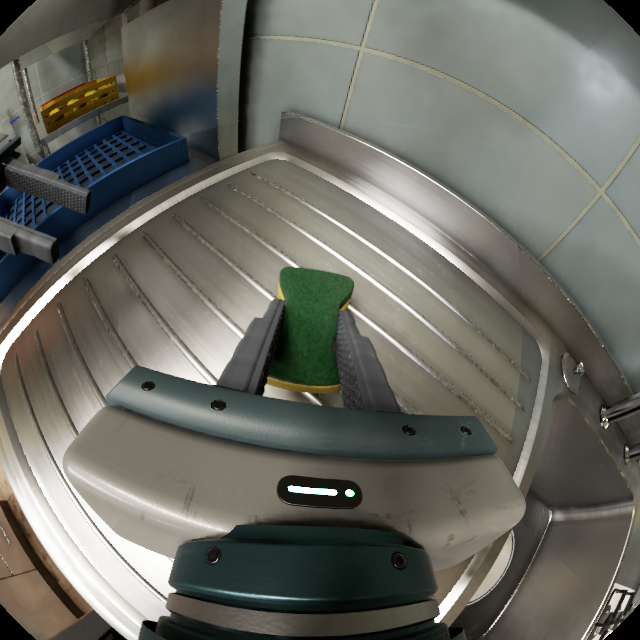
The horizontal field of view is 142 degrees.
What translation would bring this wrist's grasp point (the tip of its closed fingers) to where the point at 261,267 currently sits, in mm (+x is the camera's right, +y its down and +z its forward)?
(-50, -51, 41)

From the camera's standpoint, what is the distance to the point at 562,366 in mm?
253

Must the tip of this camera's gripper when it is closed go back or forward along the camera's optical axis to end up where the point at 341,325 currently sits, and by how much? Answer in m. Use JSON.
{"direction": "back", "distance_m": 0.028}

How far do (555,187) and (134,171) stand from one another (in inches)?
25.53

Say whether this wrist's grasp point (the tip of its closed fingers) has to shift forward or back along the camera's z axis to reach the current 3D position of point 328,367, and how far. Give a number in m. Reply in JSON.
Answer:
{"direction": "back", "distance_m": 0.032}

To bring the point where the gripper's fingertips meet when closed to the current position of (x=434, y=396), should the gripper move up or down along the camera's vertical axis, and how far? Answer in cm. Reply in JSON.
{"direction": "down", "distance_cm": 7.2}

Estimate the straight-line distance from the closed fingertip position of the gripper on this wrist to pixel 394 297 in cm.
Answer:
10.1

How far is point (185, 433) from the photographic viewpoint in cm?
5.4

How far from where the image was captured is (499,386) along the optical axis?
229 millimetres

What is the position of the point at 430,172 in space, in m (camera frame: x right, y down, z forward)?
(0.154, -0.205, 0.295)

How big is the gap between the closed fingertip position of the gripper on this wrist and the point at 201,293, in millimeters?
105

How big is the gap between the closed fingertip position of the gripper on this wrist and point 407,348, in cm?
9.7

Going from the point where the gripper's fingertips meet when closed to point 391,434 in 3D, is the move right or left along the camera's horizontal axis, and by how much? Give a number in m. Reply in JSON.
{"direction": "right", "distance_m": 0.030}

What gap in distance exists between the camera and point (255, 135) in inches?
16.96

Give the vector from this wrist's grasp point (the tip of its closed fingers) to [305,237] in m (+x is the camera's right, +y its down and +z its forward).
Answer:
(-0.008, -0.092, 0.072)

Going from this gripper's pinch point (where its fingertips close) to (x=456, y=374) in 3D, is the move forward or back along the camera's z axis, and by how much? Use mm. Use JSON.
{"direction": "forward", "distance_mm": 21}

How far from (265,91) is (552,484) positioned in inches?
40.96

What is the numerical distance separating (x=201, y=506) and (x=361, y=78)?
17.09 inches

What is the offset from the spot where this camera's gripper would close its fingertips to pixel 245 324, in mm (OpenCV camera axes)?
(-56, 5, 9)

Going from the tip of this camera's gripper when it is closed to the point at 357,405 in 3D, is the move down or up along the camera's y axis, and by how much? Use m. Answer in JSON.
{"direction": "down", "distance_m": 0.038}
